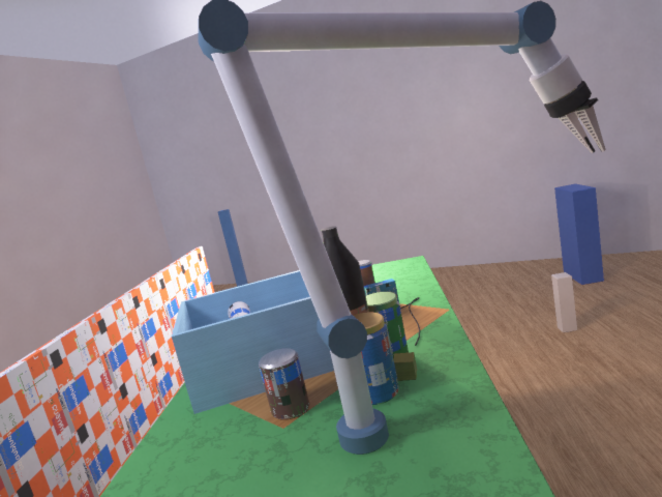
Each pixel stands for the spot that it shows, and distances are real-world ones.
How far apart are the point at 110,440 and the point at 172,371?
35.0 cm

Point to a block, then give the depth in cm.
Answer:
[405, 367], 88.9 cm

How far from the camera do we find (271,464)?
0.734m

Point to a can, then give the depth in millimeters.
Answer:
(283,383), 830 millimeters

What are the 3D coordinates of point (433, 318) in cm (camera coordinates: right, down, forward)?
(25.6, 17.4, 116.1)

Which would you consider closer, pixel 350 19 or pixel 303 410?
pixel 350 19

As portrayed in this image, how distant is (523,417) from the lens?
186.4 cm

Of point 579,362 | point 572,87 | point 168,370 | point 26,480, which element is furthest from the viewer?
point 579,362

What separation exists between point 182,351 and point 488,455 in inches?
22.94

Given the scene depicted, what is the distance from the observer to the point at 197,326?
1165 millimetres

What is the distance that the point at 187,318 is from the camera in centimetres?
112.4

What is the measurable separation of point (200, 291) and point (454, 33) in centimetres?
132.4

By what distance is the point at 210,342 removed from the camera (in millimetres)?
926

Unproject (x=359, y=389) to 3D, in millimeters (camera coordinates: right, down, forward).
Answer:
(43, 213, 705)

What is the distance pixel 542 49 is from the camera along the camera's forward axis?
72.4 centimetres

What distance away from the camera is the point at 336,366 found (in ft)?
2.302

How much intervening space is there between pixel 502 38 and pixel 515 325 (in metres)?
2.253

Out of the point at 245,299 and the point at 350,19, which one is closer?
the point at 350,19

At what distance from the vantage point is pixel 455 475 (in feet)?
2.061
